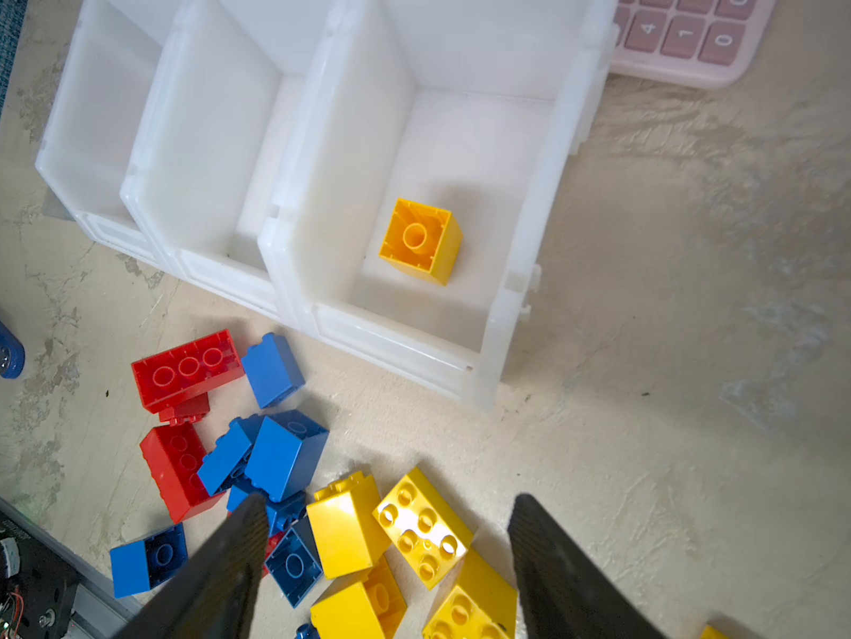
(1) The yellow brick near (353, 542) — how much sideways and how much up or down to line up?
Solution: Left by 1.8 centimeters; down by 10.7 centimeters.
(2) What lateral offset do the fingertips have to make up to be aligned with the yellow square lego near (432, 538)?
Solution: Right by 2.5 centimeters.
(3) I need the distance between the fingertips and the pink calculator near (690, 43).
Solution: About 24.4 centimeters.
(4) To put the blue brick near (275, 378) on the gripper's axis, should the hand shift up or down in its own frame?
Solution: Down.
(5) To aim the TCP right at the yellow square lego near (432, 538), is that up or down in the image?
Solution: Down.
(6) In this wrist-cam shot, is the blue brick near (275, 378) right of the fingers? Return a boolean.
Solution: False
